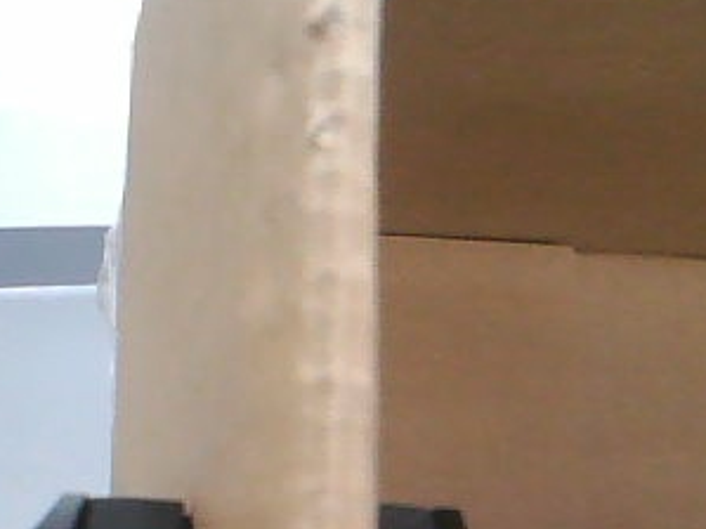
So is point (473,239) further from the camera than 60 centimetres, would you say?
No
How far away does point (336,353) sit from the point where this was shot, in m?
0.081
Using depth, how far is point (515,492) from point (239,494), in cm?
26.6
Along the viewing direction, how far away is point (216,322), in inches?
4.2
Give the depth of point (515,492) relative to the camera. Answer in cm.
34.6
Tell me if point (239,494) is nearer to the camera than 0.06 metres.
No
